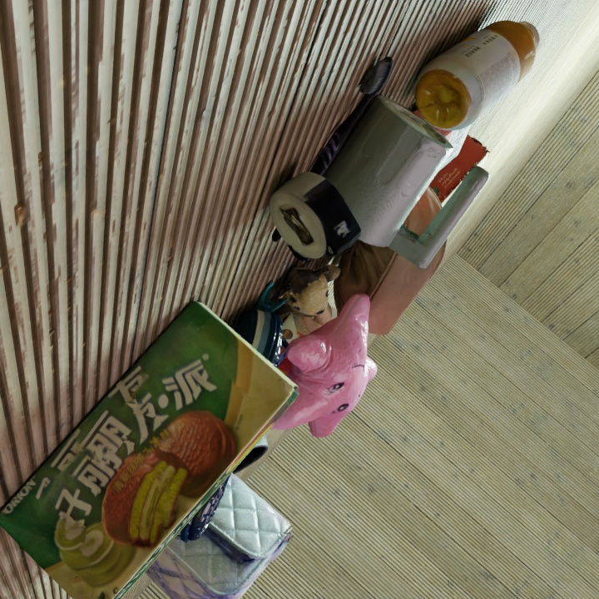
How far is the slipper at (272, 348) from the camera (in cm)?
75.0
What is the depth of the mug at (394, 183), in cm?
66.2
